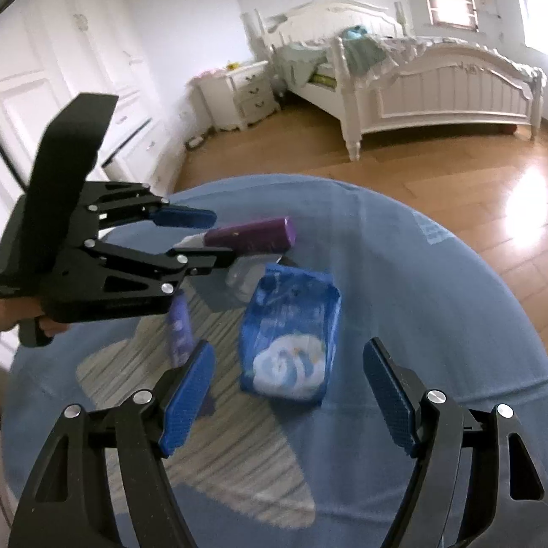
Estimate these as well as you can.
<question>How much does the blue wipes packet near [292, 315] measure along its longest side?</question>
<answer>That's around 7.2 cm.</answer>
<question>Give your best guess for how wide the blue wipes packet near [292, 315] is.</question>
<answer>Just about 5.0 cm.</answer>
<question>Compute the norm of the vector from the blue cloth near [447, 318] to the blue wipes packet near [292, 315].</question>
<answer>Around 8.9 cm.</answer>
